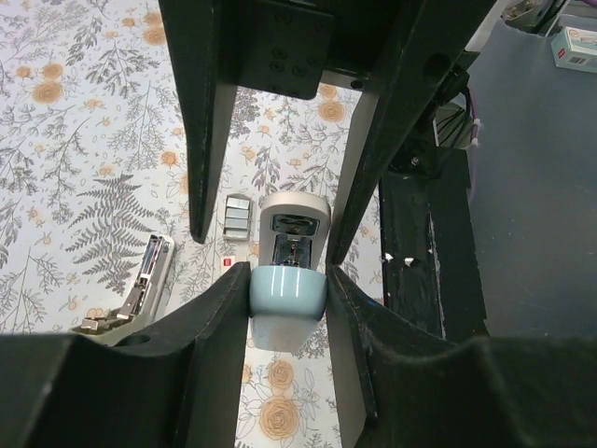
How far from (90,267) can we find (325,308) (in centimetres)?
37.3

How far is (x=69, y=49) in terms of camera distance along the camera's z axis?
1.786ft

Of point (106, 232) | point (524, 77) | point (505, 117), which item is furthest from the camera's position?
point (524, 77)

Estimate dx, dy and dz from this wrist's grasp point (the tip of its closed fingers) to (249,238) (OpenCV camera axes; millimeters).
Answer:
(-49, -5, 295)

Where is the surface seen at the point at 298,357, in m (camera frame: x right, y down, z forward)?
(0.007, 0.140, 0.392)

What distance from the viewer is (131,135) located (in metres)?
0.491

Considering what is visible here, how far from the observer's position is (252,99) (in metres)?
0.533

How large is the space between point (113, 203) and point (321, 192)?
261 mm

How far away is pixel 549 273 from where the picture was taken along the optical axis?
458 millimetres

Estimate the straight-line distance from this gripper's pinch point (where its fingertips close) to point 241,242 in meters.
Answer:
0.298

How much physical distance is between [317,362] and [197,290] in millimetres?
155

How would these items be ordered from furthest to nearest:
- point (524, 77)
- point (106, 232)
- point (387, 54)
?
point (524, 77), point (106, 232), point (387, 54)

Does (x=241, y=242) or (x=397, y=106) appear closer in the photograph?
(x=397, y=106)

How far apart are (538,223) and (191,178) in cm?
51.1

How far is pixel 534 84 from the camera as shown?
594 mm

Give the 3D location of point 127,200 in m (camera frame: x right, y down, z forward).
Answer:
(-0.203, -0.034, 0.451)

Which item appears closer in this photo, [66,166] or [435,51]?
[435,51]

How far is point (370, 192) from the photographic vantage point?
134 millimetres

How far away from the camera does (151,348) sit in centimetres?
6.4

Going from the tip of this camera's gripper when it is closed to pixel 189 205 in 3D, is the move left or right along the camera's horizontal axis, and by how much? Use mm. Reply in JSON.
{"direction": "left", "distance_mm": 37}

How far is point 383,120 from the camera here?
121 mm

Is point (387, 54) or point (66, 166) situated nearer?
point (387, 54)

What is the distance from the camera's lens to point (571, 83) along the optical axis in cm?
60.2

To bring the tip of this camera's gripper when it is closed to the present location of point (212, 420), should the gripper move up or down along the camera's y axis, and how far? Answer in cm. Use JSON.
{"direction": "down", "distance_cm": 2.3}

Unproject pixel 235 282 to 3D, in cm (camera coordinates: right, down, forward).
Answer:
(-1.8, 1.7, 11.7)

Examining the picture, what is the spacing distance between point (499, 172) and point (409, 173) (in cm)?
13.4

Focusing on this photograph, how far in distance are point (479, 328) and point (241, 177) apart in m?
0.342
